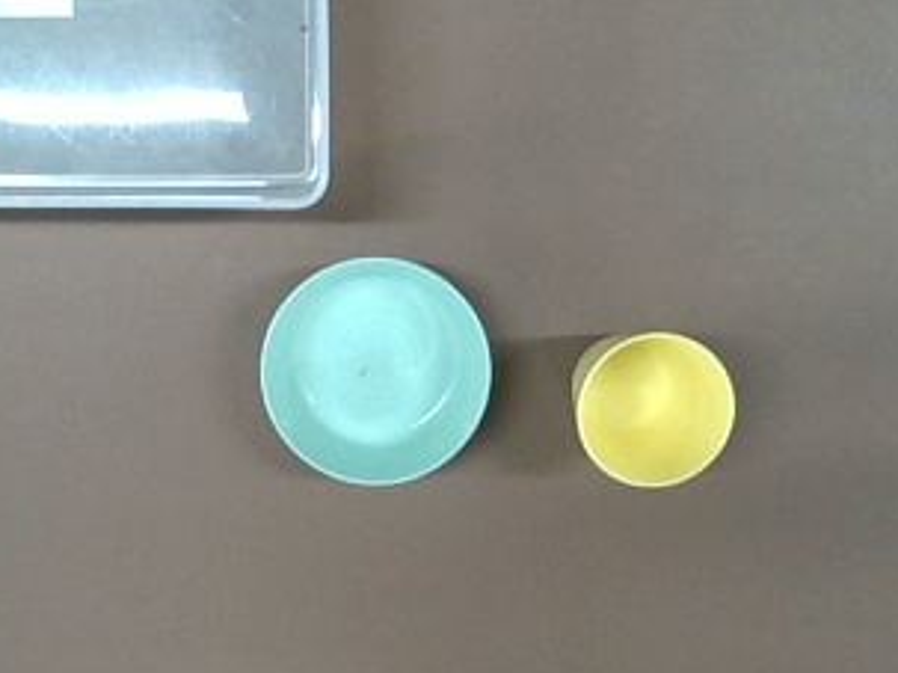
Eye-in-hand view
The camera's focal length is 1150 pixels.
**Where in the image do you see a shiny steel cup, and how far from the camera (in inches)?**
Not in view.

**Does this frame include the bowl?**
Yep.

